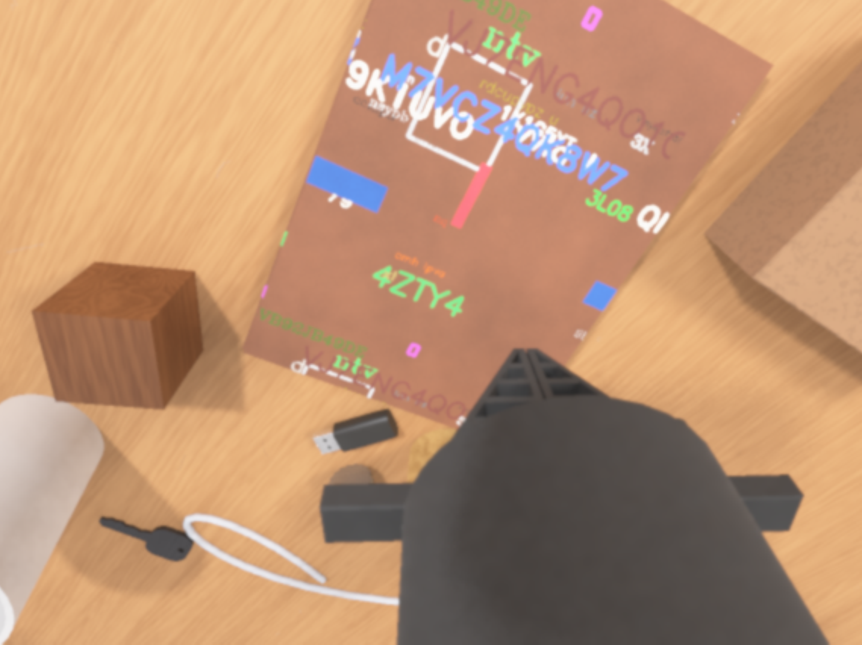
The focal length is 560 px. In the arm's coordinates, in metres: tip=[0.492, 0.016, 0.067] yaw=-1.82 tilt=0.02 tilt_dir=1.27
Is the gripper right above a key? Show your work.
Key: at (155, 539)
Where the gripper would land: (492, 221)
Offset right in the picture ≈ -0.194 m
Offset up in the picture ≈ -0.204 m
Picture right, in the arm's axes = (cos(yaw), sin(yaw)) = (cos(-1.82), sin(-1.82)) = (-0.247, -0.969)
Picture up, in the arm's axes = (-sin(yaw), cos(yaw)) = (0.969, -0.247)
Move = offset right · picture right + offset up · picture up = -0.194 · (-0.247, -0.969) + (-0.204) · (0.969, -0.247) = (-0.150, 0.238) m
Target = tip + move = (0.492, 0.016) + (-0.150, 0.238) = (0.342, 0.254) m
Distance to move = √((-0.150)² + 0.238²) = 0.281 m
Lined up (within 0.02 m)? 0.281 ≥ 0.02, so no
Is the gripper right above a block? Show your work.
Block: at (120, 335)
Where the gripper would land: (492, 221)
Offset right in the picture ≈ -0.147 m
Offset up in the picture ≈ -0.033 m
Picture right, in the arm's axes = (cos(yaw), sin(yaw)) = (cos(-1.82), sin(-1.82)) = (-0.247, -0.969)
Picture up, in the arm's axes = (-sin(yaw), cos(yaw)) = (0.969, -0.247)
Move = offset right · picture right + offset up · picture up = -0.147 · (-0.247, -0.969) + (-0.033) · (0.969, -0.247) = (0.004, 0.151) m
Target = tip + move = (0.492, 0.016) + (0.004, 0.151) = (0.496, 0.167) m
Distance to move = √(0.004² + 0.151²) = 0.151 m
Lined up (within 0.02 m)? 0.151 ≥ 0.02, so no
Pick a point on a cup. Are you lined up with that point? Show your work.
Cup: at (20, 503)
Where the gripper would land: (492, 221)
Offset right in the picture ≈ -0.202 m
Offset up in the picture ≈ -0.107 m
Picture right, in the arm's axes = (cos(yaw), sin(yaw)) = (cos(-1.82), sin(-1.82)) = (-0.247, -0.969)
Picture up, in the arm's axes = (-sin(yaw), cos(yaw)) = (0.969, -0.247)
Move = offset right · picture right + offset up · picture up = -0.202 · (-0.247, -0.969) + (-0.107) · (0.969, -0.247) = (-0.054, 0.222) m
Target = tip + move = (0.492, 0.016) + (-0.054, 0.222) = (0.438, 0.238) m
Distance to move = √((-0.054)² + 0.222²) = 0.228 m
Lined up (within 0.02 m)? 0.228 ≥ 0.02, so no
